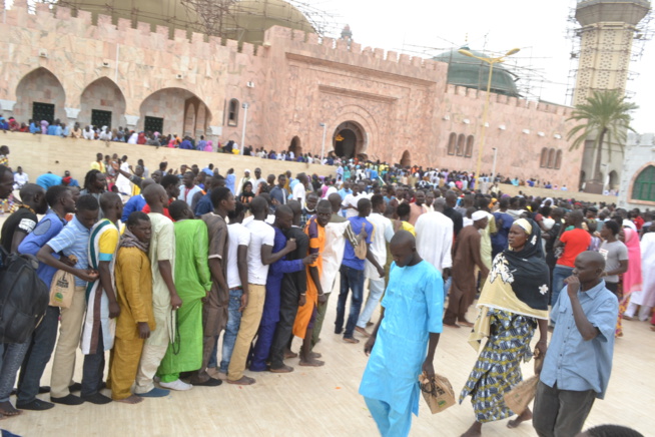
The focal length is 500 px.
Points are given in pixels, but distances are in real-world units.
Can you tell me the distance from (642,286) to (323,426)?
253 inches

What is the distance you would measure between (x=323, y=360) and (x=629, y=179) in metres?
22.0

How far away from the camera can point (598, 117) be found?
31.5m

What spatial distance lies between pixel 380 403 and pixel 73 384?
2.51 m

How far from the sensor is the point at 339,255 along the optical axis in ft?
18.0

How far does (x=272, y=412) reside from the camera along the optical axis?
13.2 feet

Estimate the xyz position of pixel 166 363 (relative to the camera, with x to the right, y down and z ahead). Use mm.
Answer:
(-1353, 1218, 4238)

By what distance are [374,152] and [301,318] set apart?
24.6 m

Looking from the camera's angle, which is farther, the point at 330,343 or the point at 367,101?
the point at 367,101

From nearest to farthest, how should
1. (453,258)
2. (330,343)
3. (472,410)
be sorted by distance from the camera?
(472,410) < (330,343) < (453,258)

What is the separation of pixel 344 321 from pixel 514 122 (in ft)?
100

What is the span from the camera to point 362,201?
18.7ft

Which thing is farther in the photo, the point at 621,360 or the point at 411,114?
the point at 411,114

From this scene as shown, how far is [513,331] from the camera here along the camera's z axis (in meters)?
3.83

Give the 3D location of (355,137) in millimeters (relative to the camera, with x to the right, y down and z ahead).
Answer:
(1642, -4806, 30016)

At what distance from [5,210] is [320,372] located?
35.8ft

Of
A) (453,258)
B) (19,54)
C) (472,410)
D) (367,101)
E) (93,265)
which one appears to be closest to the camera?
(93,265)

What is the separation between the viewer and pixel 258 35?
30.0 meters

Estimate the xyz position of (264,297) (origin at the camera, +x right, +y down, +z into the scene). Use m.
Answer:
(-0.57, 0.72, 4.61)

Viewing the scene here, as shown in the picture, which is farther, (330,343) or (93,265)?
(330,343)

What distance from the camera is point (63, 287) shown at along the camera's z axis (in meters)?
3.62

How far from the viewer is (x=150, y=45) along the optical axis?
22109mm

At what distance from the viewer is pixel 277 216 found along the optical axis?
15.0ft
